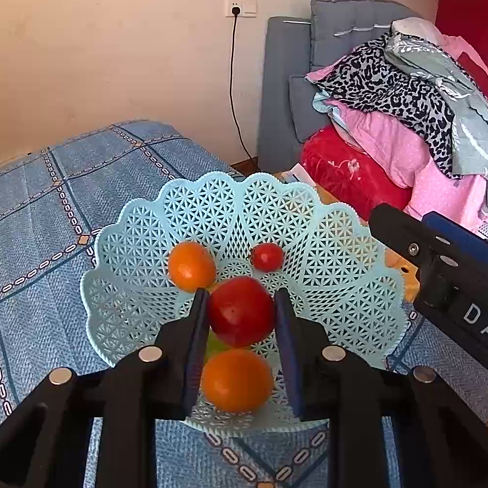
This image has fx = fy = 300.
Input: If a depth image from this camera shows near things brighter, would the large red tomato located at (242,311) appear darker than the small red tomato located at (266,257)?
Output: no
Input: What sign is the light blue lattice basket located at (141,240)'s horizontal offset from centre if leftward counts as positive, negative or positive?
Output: positive
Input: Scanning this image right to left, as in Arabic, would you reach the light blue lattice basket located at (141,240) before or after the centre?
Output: after
